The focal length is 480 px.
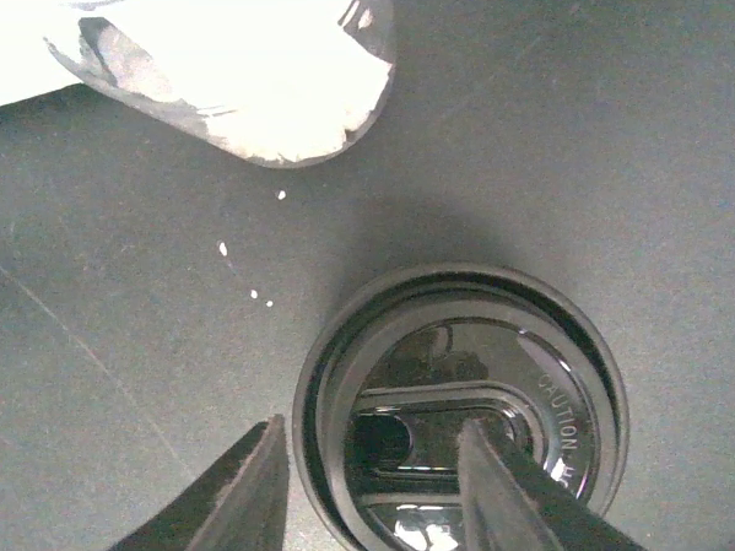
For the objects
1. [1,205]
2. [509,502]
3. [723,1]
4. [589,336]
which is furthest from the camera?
[1,205]

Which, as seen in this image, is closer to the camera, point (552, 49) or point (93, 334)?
point (552, 49)

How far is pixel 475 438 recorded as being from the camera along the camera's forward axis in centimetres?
8.3

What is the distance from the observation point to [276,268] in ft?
0.590

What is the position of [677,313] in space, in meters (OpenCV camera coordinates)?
(0.109, 0.013, 0.168)

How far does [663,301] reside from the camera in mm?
168

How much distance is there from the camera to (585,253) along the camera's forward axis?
0.170 metres

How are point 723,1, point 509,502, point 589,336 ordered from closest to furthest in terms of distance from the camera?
point 509,502, point 589,336, point 723,1

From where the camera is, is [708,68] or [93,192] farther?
[93,192]

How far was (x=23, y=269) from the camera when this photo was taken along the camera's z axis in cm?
18.9

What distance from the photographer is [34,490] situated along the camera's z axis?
196mm

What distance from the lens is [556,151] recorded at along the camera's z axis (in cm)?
16.8

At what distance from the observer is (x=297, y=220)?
0.584ft

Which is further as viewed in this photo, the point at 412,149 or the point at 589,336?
the point at 412,149

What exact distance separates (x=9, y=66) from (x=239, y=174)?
8.8 cm

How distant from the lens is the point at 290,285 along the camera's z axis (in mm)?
180

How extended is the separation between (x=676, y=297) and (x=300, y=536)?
6.54 inches

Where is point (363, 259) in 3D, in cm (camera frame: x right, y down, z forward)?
(-0.1, -0.6, 17.7)

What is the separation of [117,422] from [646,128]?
227 mm

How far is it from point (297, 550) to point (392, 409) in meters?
0.109

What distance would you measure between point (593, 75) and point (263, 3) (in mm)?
128

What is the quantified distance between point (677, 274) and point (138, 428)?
0.211 meters

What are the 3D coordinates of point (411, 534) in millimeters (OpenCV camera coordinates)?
(11, 64, 118)
